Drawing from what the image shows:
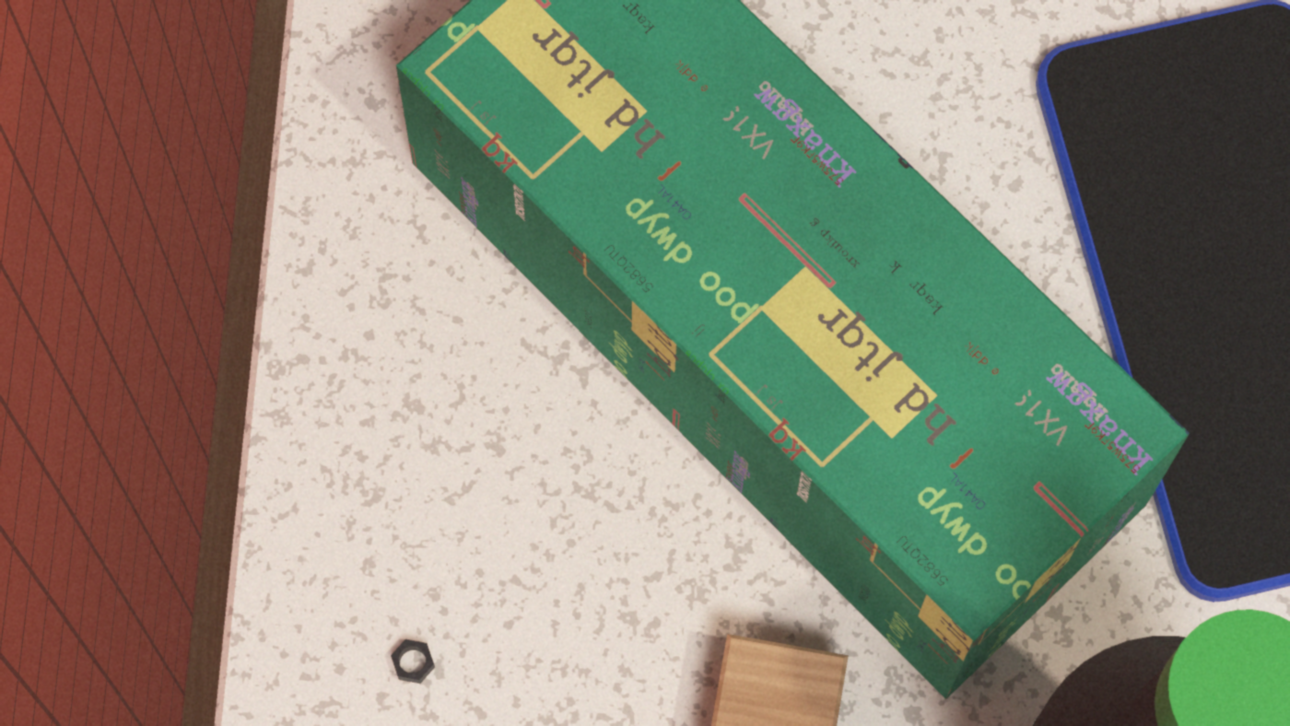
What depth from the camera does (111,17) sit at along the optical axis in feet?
4.646

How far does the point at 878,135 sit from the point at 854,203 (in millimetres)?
18

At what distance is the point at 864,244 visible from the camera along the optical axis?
82.3 centimetres

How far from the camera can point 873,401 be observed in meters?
0.812

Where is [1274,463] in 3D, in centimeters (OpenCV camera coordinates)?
(15.9, 2.5, 87.4)

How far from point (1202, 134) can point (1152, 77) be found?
2.0cm

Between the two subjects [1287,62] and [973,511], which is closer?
[973,511]

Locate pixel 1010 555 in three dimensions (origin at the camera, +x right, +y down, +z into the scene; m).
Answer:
(0.085, 0.044, 0.802)

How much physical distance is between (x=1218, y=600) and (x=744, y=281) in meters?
0.152

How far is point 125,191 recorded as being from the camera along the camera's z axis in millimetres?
1480

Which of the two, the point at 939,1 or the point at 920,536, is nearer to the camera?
the point at 920,536

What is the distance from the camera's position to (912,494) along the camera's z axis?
2.643 ft

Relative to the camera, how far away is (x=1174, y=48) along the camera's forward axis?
35.66 inches

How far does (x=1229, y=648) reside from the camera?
24.93 inches

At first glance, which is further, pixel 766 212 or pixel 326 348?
pixel 326 348

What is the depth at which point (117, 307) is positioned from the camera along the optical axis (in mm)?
1478

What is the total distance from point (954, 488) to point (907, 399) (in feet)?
0.079

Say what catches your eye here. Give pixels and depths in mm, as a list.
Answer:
- box [793, 305]: 819 mm
